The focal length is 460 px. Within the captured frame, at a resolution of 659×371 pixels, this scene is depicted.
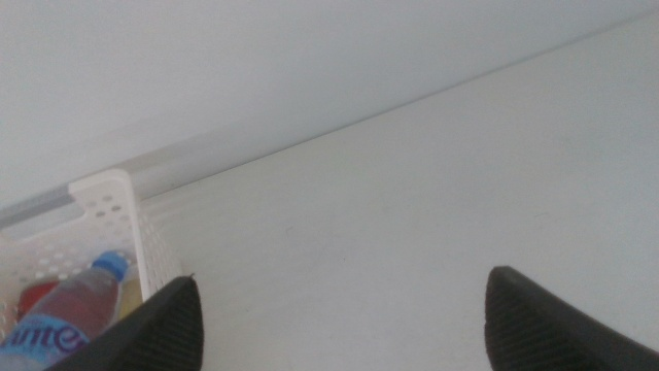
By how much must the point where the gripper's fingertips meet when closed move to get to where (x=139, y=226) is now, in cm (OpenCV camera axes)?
(-16.5, 0.3, 26.8)

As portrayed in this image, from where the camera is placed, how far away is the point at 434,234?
496mm

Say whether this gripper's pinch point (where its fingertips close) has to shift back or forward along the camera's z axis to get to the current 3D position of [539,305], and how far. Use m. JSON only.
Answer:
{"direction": "back", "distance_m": 0.026}

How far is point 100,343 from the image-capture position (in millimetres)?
84

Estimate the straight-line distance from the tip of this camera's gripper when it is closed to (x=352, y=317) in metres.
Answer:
0.354

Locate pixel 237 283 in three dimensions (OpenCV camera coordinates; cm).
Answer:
(-10.4, 10.3, 50.1)

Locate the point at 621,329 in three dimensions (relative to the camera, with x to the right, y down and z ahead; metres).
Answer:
(0.254, 0.125, 0.414)

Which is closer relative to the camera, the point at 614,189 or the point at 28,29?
the point at 28,29

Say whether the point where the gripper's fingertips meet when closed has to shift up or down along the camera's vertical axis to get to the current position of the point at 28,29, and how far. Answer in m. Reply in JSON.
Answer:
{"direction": "up", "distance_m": 0.160}

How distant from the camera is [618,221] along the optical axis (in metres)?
0.473

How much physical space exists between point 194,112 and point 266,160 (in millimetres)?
114

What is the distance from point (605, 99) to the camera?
1.849ft

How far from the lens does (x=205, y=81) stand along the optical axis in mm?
491

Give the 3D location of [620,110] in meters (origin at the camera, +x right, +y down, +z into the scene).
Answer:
(0.336, -0.091, 0.550)

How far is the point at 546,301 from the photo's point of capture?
9.5 cm

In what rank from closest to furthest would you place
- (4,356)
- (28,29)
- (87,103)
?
(4,356), (28,29), (87,103)

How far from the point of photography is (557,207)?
491 millimetres

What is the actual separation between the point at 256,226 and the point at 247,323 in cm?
11.4

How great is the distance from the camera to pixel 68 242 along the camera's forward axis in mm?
456

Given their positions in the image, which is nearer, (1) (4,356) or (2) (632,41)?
(1) (4,356)

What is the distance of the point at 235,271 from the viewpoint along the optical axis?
1.674 feet

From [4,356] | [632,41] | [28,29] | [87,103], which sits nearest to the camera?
[4,356]

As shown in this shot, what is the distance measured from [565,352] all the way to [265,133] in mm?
520

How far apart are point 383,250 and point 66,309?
0.297 meters

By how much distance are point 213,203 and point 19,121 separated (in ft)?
0.700

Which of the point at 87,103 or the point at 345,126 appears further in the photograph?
the point at 345,126

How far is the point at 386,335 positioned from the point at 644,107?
1.328ft
